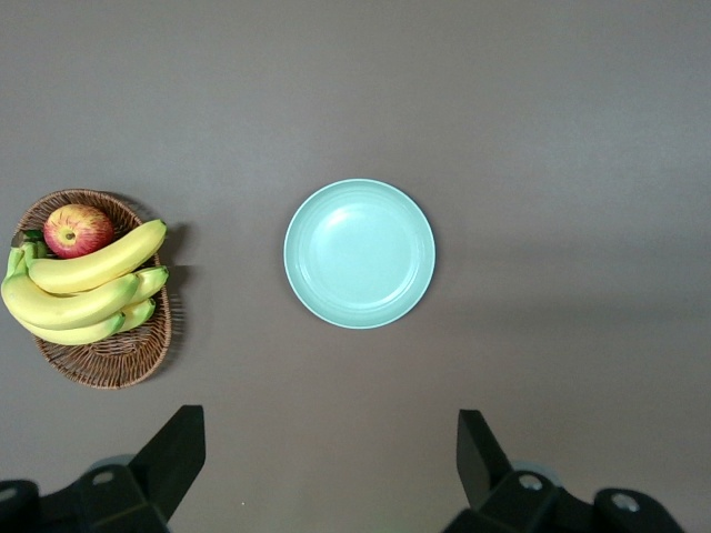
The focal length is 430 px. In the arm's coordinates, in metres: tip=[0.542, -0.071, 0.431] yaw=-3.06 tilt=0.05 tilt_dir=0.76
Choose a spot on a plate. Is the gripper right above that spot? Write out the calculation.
Plate: pixel (359, 243)
Spot straight below the gripper: (364, 279)
Gap right in the image: about -0.006 m
Gap up in the image: about 0.048 m
Image right, in the arm's axes = (cos(yaw), sin(yaw)) = (cos(-3.06), sin(-3.06)) = (-0.997, -0.082)
Image up, in the arm's axes = (-sin(yaw), cos(yaw)) = (0.082, -0.997)
Move = gap right * image right + gap up * image up = -0.006 * (-0.997, -0.082) + 0.048 * (0.082, -0.997) = (0.010, -0.047) m
Target = tip + move = (0.542, -0.071) + (0.010, -0.047) = (0.552, -0.118) m
Length of the move = sqrt(0.010^2 + (-0.047)^2) = 0.048 m
Lined up (within 0.02 m)? 0.048 >= 0.02, so no
